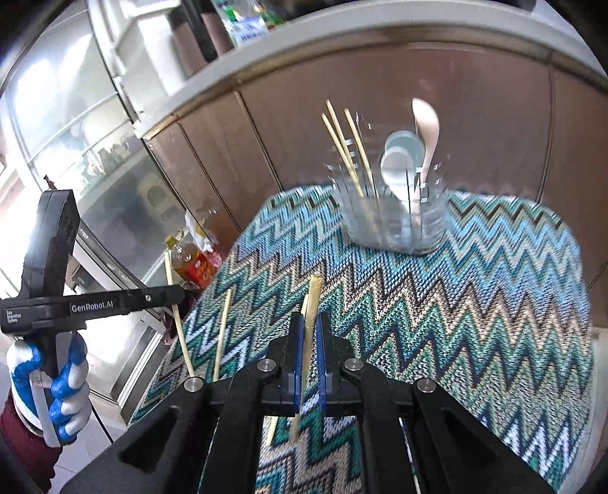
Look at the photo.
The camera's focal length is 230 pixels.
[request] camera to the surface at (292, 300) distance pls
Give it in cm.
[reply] 30.9 cm
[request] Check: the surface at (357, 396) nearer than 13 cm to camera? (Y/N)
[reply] Y
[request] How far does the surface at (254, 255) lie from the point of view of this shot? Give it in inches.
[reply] 15.4 in
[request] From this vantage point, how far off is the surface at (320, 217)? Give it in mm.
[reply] 411 mm
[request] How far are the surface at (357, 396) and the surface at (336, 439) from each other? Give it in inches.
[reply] 6.6 in
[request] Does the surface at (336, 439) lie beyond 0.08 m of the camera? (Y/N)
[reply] Y
